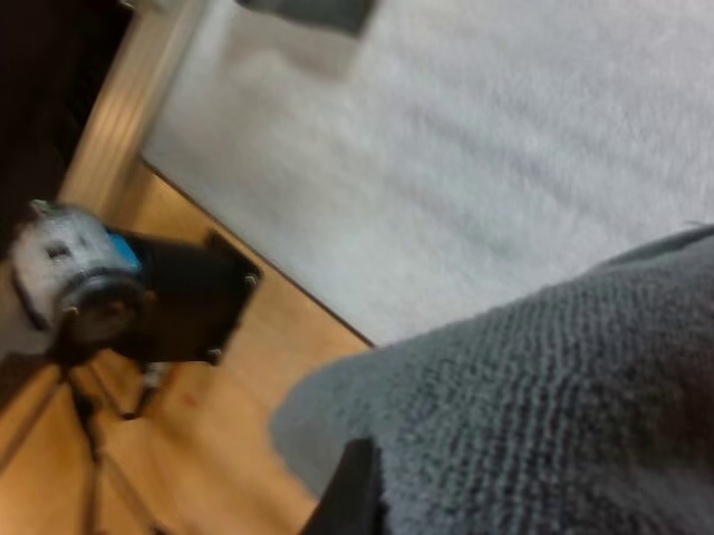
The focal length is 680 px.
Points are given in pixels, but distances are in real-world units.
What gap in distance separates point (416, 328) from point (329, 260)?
89mm

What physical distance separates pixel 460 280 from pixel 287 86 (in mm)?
225

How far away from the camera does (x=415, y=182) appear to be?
462mm

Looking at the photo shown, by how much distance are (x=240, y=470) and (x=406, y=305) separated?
0.760 feet

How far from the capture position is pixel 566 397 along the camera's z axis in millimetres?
96

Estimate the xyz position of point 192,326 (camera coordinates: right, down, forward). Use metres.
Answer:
(-0.140, 0.039, 0.553)

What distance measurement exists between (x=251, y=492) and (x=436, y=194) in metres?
0.30

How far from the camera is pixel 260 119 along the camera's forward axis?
559mm

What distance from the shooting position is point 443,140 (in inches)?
17.76

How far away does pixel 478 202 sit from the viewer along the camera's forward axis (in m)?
0.43

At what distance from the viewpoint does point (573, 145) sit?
15.62 inches

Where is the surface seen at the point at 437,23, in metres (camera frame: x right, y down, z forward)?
(0.049, -0.172, 0.462)

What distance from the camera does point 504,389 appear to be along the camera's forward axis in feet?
0.32

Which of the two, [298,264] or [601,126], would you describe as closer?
[601,126]

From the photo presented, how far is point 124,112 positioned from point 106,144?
4.3 cm

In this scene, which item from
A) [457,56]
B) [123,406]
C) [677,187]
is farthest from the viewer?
[123,406]

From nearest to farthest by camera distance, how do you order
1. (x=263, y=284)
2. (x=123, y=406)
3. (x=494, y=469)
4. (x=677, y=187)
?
(x=494, y=469) → (x=677, y=187) → (x=263, y=284) → (x=123, y=406)

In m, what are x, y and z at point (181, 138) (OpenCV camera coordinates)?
(-0.167, -0.126, 0.620)

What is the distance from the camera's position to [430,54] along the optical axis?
0.46m

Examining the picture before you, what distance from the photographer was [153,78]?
647mm

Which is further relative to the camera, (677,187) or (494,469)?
(677,187)

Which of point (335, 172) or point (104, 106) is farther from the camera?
point (104, 106)

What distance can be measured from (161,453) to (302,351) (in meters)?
0.21
